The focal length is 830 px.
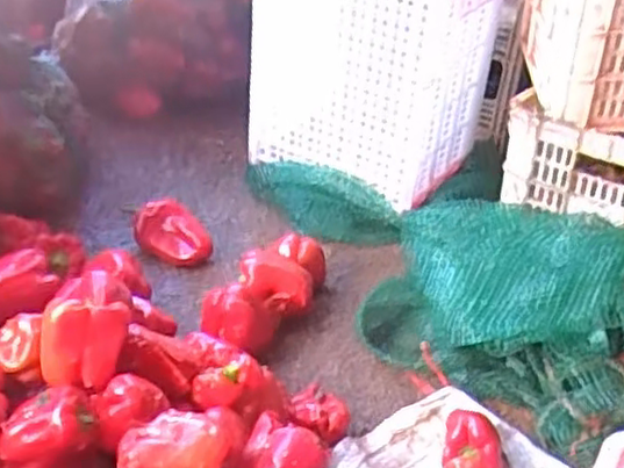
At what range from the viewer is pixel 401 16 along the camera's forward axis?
4.373ft

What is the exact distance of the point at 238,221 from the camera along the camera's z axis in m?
1.510

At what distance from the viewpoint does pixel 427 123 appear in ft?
4.701

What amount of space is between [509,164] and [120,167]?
71.3 centimetres

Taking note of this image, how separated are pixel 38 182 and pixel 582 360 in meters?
0.871

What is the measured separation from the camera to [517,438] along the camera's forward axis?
1061 millimetres

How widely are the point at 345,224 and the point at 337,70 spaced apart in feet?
0.879

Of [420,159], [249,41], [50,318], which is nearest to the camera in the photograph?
[50,318]

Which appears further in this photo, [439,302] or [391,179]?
[391,179]

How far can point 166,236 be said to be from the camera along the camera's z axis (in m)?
1.350

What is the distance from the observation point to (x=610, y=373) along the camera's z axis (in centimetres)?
107.7

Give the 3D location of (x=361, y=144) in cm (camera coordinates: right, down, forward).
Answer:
(8.8, -15.7, 145.5)

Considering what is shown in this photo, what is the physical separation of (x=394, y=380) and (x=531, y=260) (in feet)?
0.834

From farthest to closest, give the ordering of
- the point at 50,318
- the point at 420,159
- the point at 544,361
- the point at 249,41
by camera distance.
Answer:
the point at 249,41 → the point at 420,159 → the point at 544,361 → the point at 50,318

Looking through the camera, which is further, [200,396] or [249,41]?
[249,41]

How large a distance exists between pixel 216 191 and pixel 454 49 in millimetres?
488

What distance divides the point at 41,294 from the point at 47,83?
0.554 metres

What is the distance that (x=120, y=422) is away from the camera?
0.891 m

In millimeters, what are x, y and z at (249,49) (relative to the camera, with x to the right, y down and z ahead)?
(-129, -381, 1728)

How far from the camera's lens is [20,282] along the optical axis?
1050 millimetres

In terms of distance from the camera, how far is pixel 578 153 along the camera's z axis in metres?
1.259

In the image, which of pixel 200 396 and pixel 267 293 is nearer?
pixel 200 396

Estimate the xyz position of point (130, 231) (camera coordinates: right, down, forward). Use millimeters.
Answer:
(-295, -4, 1374)
